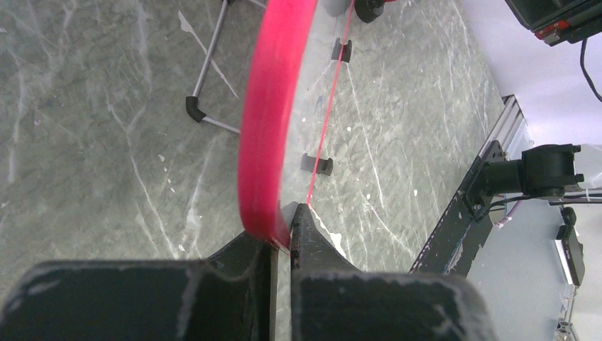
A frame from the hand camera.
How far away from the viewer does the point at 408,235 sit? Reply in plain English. In this image, the depth of the point at 408,235 is roughly 0.452m.
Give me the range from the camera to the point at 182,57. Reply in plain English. The point at 182,57 lies at roughly 0.289m from the camera.
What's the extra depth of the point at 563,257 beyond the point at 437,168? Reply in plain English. The depth offset of the point at 563,257 relative to the point at 437,168 is 0.281m.
